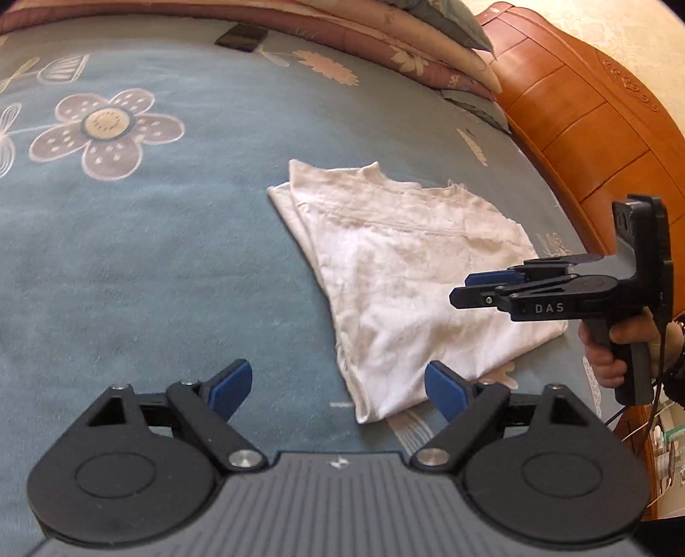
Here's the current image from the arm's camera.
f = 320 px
[request] Could you estimate how far the orange wooden headboard at (591, 124) is from the camera (cm)? Answer in a sentence.
[reply] The distance from the camera to the orange wooden headboard at (591, 124) comes out to 79cm.
[request] Could you estimate how far the folded white T-shirt at (410, 282) is from the camera (cm)? Answer in a sentence.
[reply] The distance from the camera to the folded white T-shirt at (410, 282) comes out to 31cm.
[request] Could you estimate how far the bed at (150, 265) is from the camera (cm)? Answer in a sentence.
[reply] The distance from the camera to the bed at (150, 265) comes out to 21cm.
[request] Could you estimate how far point (146, 375) is from the camera (cm)? Answer in a sentence.
[reply] The distance from the camera to point (146, 375) comes out to 17cm.
[request] Could you estimate how far point (183, 306) is from the camera (cm)? Answer in a sentence.
[reply] The distance from the camera to point (183, 306) comes out to 20cm.
[request] Could you estimate how far point (344, 390) is from the camera (cm)? Answer in a sentence.
[reply] The distance from the camera to point (344, 390) comes out to 23cm.
[request] What is the range offset of point (211, 160) behind point (375, 400) (cm)? Answer in a sentence.
[reply] The front-to-back separation from point (375, 400) back to point (211, 160) is 5cm.
[request] I'd like the distance from the camera to point (239, 89). Answer in cm. Answer in a sentence.
[reply] From where the picture was taken, point (239, 89) is about 37cm away.
